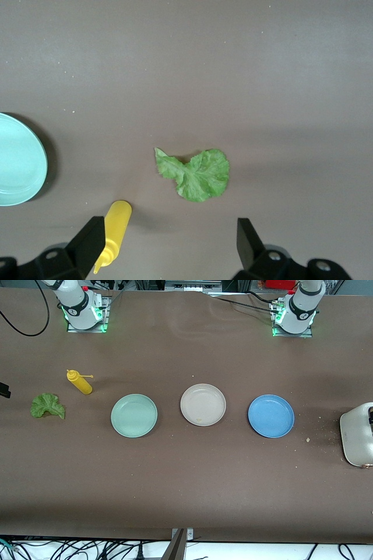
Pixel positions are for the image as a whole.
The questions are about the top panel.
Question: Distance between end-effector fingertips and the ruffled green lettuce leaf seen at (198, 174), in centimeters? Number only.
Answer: 31.3

